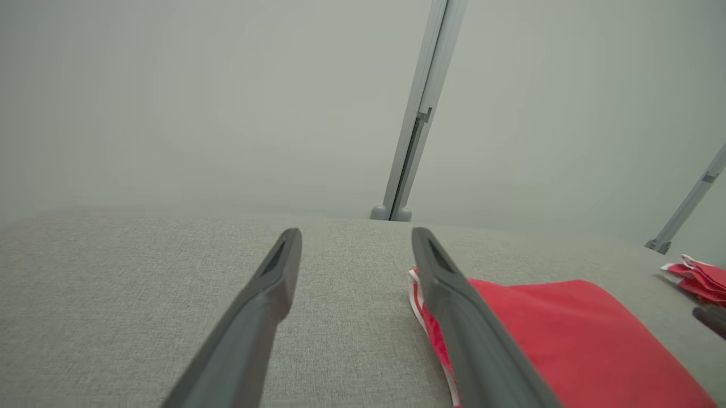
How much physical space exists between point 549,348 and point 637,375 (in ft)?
0.262

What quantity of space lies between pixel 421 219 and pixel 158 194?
2.163ft

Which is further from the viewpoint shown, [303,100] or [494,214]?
[494,214]

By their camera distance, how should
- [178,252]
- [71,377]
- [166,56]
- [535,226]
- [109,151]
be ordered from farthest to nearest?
[535,226]
[109,151]
[166,56]
[178,252]
[71,377]

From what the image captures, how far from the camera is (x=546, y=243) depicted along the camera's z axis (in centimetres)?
44.4

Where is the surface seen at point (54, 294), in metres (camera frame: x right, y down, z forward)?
(-0.240, 0.059, 0.204)

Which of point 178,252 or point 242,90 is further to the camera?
point 242,90

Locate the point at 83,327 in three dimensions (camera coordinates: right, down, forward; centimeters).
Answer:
(-19.6, 7.6, 18.5)

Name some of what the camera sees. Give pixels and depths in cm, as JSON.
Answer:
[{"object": "grey fabric table", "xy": [113, 294], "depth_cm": 21.3}, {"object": "folded red garment", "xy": [567, 334], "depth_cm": 21.0}]

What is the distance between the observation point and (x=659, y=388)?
19.6 centimetres

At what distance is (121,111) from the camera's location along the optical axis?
0.539 metres

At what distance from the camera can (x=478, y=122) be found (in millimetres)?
666

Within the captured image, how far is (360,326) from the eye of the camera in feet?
0.729

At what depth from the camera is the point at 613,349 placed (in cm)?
21.2

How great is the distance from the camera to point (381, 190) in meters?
0.721

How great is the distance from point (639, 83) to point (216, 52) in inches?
38.99

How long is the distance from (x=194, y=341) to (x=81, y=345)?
7.1 cm

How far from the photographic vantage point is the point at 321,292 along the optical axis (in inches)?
9.80
